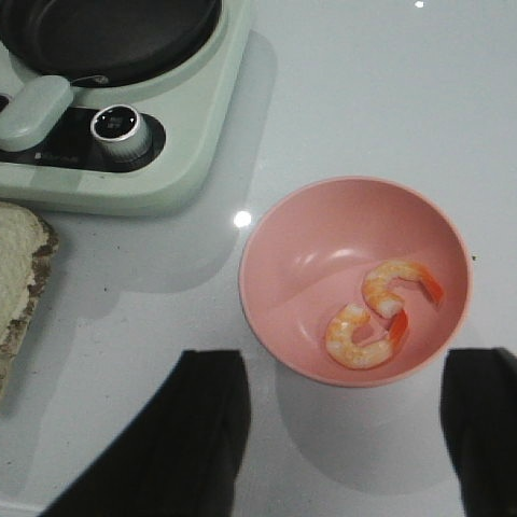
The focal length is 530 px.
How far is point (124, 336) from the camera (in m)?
0.355
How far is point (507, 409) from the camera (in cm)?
9.3
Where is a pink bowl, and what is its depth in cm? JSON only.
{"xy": [312, 247], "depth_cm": 35.3}
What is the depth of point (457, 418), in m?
0.102
